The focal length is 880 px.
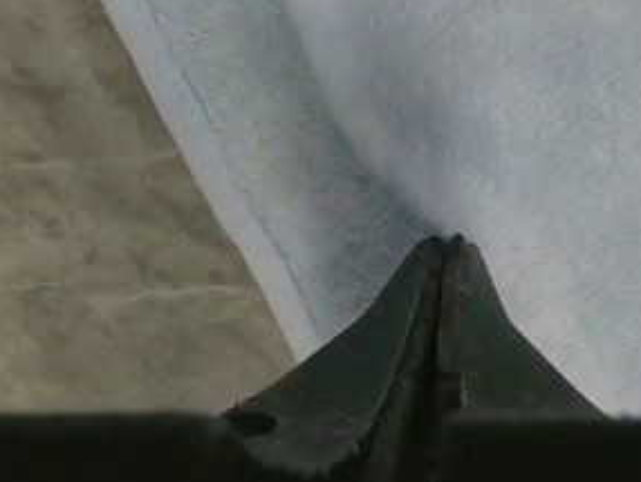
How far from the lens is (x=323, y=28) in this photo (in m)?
0.137

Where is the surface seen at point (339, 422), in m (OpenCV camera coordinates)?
(0.002, 0.015, 0.078)

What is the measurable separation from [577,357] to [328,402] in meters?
0.108

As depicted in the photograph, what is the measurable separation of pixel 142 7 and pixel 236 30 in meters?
0.014

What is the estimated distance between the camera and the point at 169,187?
6.16 inches

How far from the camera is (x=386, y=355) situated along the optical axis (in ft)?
0.317

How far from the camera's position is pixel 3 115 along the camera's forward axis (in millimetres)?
148

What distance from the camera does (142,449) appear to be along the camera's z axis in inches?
1.41

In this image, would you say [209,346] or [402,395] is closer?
[402,395]

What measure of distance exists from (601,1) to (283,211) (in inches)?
2.58

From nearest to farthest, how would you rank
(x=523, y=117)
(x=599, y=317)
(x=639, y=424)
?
(x=639, y=424) → (x=523, y=117) → (x=599, y=317)

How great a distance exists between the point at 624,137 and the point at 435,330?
65 mm

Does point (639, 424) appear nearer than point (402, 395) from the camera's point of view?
Yes

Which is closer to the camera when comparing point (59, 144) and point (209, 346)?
point (59, 144)

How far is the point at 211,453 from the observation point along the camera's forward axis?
38mm

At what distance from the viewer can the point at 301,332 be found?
17.4 cm

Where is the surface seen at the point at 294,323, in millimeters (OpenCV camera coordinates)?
(-4, 15, 173)

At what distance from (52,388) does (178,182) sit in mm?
51

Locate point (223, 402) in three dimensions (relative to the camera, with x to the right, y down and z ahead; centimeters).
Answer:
(-1.9, 3.2, 18.5)

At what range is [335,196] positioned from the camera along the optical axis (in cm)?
15.6

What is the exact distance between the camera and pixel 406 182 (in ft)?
0.506

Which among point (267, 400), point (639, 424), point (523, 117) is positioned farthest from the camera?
point (523, 117)
